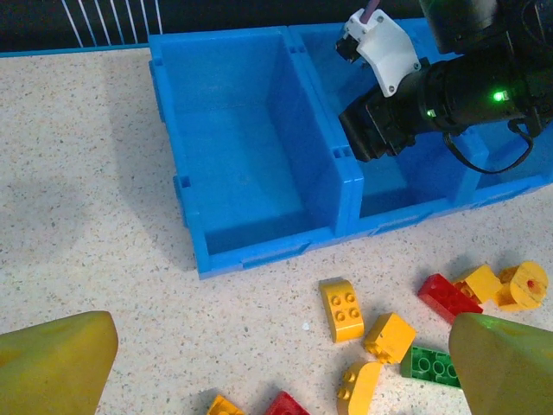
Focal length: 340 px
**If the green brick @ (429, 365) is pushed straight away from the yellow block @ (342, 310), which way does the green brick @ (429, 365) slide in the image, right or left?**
right

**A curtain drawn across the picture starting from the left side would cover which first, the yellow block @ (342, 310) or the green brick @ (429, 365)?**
the yellow block

